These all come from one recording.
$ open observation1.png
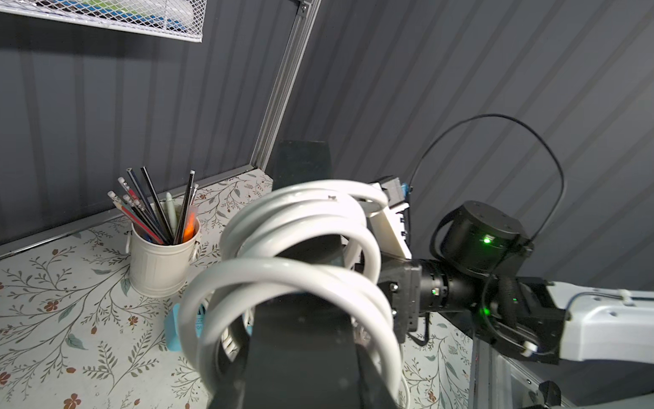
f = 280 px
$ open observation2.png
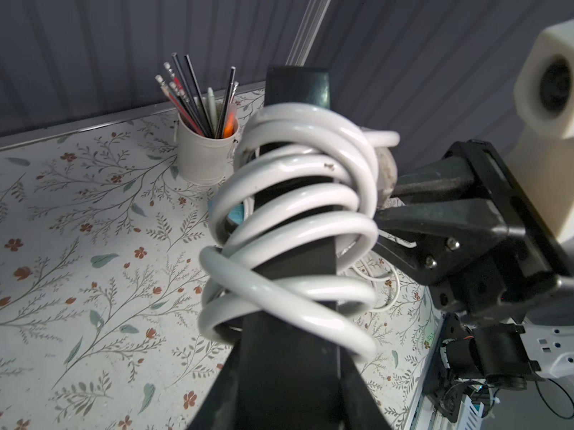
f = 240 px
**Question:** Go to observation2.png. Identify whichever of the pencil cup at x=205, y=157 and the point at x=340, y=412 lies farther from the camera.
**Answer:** the pencil cup at x=205, y=157

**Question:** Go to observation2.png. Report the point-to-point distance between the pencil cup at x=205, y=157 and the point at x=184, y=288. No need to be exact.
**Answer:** 198 mm

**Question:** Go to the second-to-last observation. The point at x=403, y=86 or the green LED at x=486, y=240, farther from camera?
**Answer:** the point at x=403, y=86

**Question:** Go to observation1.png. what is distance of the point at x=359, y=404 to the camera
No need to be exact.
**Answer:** 71 mm

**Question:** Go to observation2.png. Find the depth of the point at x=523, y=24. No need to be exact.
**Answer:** 441 mm

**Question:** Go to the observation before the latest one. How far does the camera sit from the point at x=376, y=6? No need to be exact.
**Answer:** 625 mm

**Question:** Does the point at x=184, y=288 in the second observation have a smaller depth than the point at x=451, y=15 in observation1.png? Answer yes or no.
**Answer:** yes

